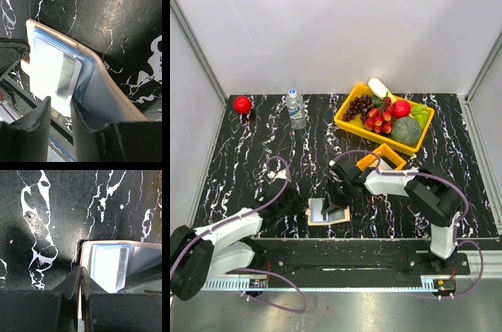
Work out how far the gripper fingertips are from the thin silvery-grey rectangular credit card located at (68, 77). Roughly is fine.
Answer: 0.04 m
